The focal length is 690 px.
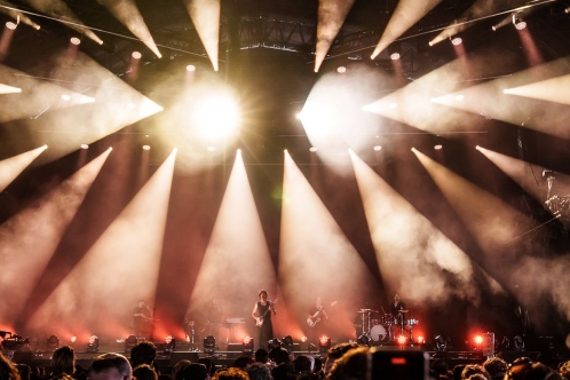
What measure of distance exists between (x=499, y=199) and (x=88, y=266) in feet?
33.9

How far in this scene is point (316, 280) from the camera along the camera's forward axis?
18.5 meters

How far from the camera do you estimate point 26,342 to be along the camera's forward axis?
13.2 meters

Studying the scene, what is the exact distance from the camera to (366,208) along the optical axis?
18.2 meters

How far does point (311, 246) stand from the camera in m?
18.6

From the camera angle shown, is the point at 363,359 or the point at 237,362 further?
the point at 237,362

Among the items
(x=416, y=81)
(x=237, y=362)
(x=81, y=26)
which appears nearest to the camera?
(x=237, y=362)

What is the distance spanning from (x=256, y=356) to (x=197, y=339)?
1025 centimetres

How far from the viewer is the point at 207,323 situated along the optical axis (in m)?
17.8

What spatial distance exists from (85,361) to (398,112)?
8.28m

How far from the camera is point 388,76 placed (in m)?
14.1

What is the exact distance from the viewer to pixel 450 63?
44.6 feet

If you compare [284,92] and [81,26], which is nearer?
[81,26]

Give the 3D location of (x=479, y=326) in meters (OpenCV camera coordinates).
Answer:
(4.54, 3.20, 16.38)

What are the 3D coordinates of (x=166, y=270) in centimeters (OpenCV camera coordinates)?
(-323, 219, 1874)

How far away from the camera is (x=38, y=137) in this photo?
50.3ft

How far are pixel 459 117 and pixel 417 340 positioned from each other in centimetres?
541

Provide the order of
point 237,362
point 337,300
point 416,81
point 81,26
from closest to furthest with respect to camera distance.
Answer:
1. point 237,362
2. point 81,26
3. point 416,81
4. point 337,300

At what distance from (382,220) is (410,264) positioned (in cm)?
134

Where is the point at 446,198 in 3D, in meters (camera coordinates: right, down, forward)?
(3.96, 0.20, 16.95)

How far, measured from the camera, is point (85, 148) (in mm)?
16873

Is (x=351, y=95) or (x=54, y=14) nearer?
(x=54, y=14)

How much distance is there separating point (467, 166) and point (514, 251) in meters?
2.22
